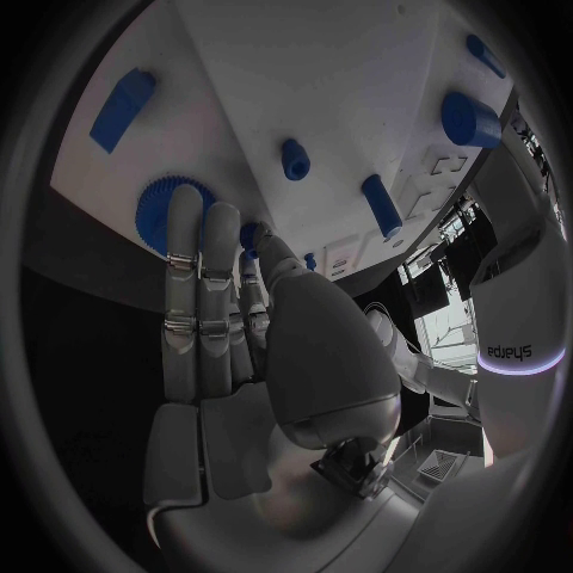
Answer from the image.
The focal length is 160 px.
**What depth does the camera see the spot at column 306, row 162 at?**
0.065 m.

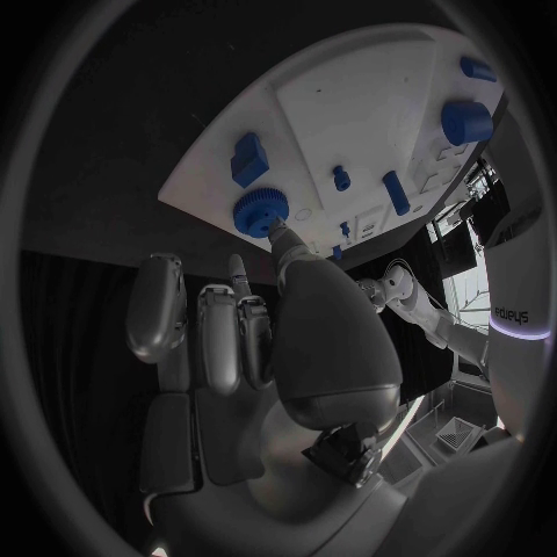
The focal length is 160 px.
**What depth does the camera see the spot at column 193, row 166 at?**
0.095 m.

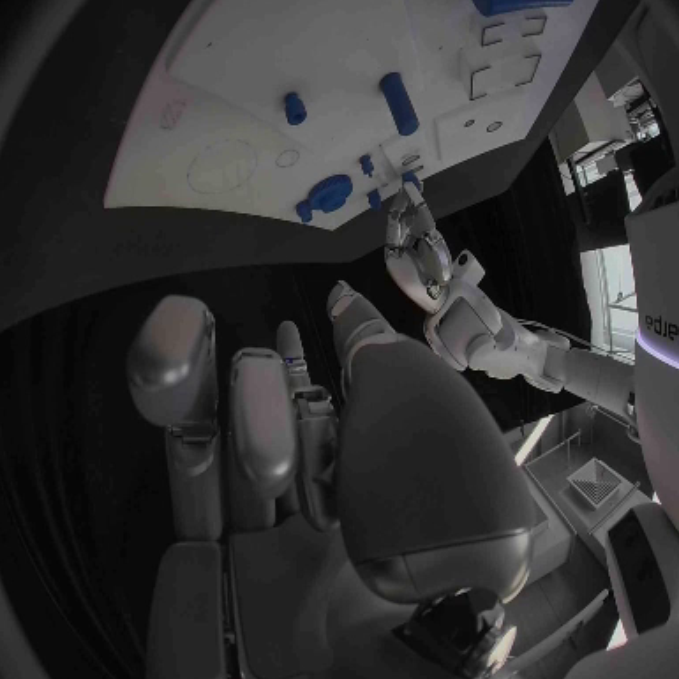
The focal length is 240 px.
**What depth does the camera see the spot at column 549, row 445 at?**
1.927 m.

